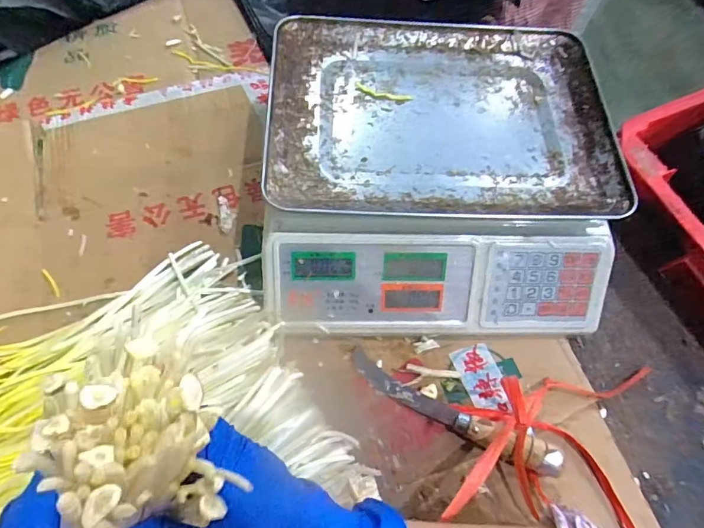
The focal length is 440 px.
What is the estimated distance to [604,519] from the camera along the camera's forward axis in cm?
37.7

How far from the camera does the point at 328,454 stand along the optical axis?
355 mm

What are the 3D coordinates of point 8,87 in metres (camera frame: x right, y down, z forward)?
(-0.454, -0.233, 0.586)

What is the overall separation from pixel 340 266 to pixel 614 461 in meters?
0.308

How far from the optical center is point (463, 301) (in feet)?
1.384

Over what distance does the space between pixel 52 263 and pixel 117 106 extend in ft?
0.727

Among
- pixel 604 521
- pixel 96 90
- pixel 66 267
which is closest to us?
pixel 604 521

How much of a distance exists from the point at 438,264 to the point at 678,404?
0.279m

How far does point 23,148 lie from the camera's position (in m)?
0.537

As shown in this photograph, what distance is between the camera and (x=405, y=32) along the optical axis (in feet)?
1.526

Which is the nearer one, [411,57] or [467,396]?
[467,396]

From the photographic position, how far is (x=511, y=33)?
467 mm

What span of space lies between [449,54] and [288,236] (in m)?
0.264

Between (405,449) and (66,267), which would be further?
(66,267)

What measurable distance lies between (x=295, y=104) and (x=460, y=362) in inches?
11.76

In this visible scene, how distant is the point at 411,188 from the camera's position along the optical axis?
39.8cm

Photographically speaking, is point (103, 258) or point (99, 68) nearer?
point (103, 258)

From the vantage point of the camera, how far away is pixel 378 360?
434 millimetres

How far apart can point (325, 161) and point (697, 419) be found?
440 millimetres

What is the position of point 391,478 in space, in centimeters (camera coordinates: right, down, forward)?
(3.6, 19.3, 39.3)

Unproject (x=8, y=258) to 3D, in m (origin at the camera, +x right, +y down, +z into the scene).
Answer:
(-0.370, -0.006, 0.477)

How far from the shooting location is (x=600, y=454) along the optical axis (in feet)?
1.317

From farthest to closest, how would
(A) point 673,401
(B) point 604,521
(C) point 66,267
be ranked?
(C) point 66,267, (A) point 673,401, (B) point 604,521
